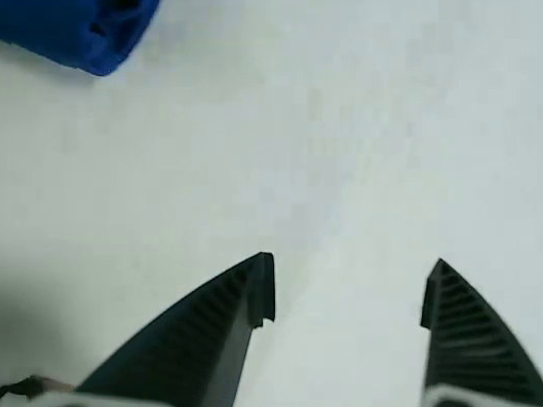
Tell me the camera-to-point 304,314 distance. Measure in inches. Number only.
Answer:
10
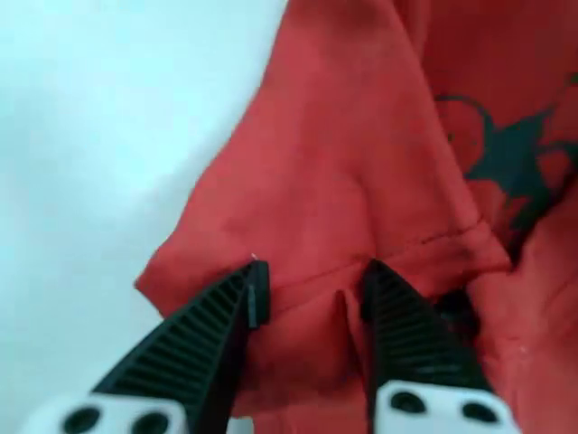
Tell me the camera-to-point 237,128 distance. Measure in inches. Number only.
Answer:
5
